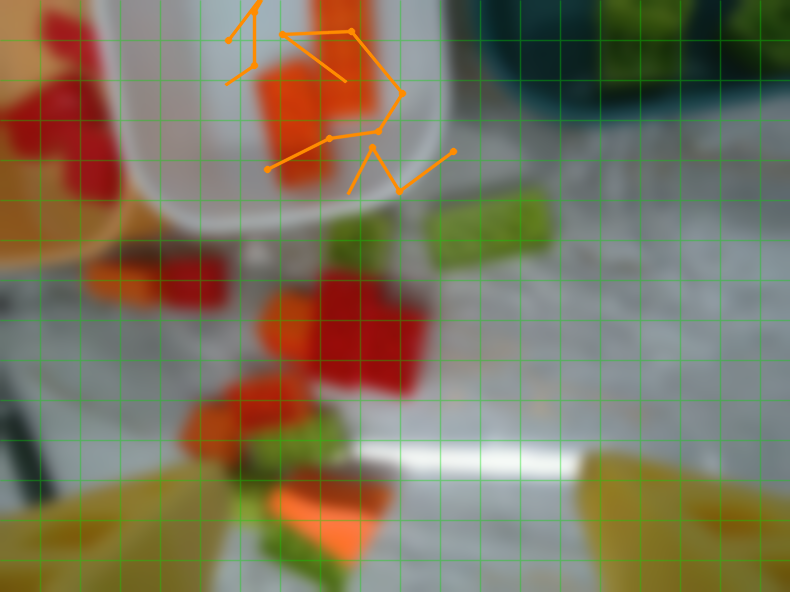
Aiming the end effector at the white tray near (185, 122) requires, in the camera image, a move up.
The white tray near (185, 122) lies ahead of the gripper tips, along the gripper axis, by 22.1 cm.
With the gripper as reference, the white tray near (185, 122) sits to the left.
